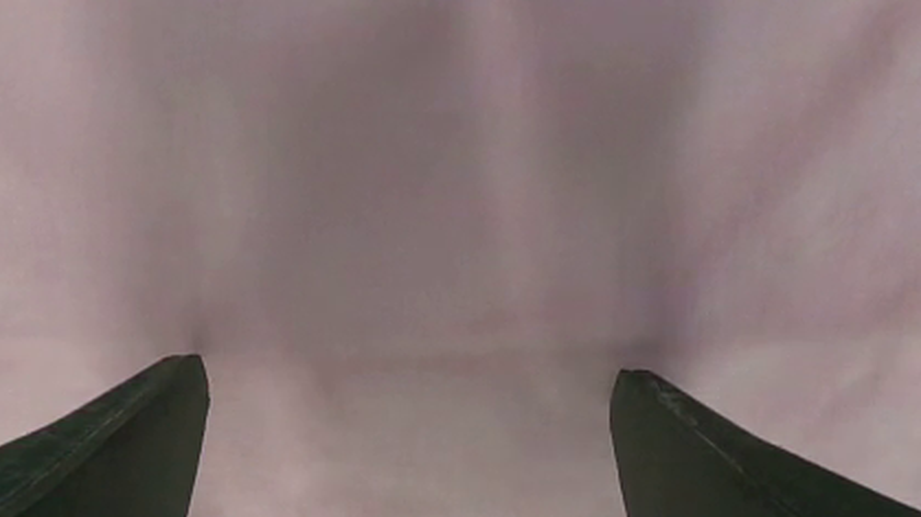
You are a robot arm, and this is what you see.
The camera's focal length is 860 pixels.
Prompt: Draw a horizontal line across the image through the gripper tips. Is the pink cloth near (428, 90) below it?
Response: No.

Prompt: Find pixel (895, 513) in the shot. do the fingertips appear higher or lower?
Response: The fingertips are higher in the shot.

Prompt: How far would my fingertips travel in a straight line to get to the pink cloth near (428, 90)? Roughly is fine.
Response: Around 5 centimetres, I'd say.

